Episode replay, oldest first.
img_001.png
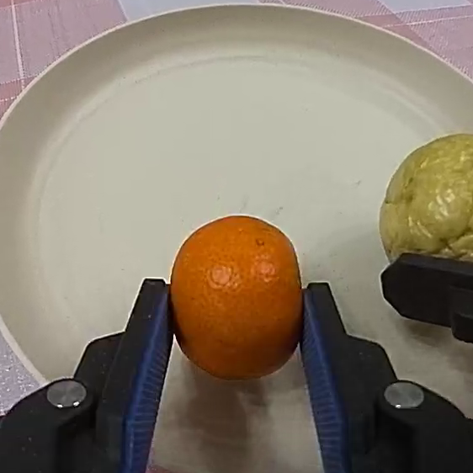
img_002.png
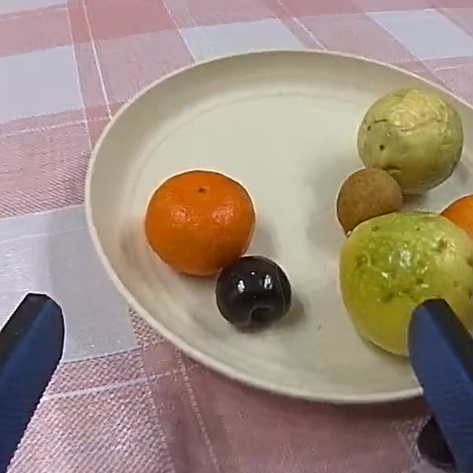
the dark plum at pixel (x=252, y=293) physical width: 1.0 inches
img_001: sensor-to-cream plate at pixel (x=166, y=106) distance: 8.1 inches
